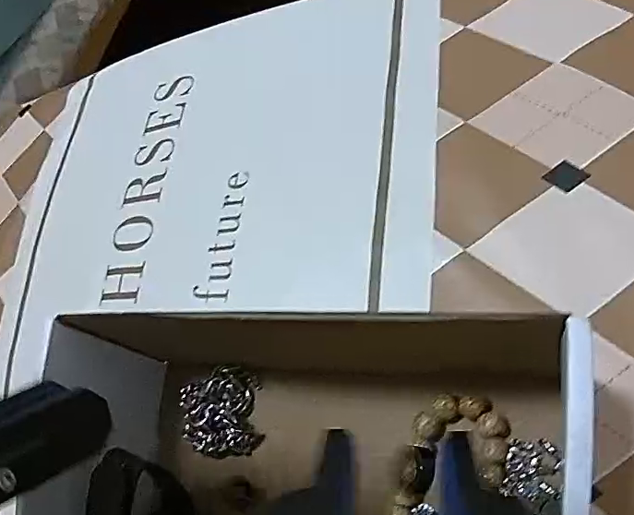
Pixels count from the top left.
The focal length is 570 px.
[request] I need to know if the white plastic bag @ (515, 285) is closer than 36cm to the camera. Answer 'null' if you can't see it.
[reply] null
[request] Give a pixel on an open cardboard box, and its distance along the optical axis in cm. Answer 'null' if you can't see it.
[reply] (308, 328), 16.0cm
